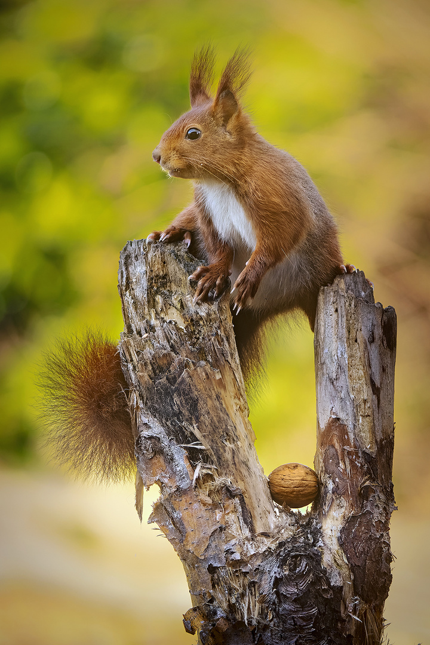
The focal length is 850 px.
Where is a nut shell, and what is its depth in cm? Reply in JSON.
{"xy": [293, 485], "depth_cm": 65.7}
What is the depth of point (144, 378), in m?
0.652
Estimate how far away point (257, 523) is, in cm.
62.9
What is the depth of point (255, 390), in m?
0.803
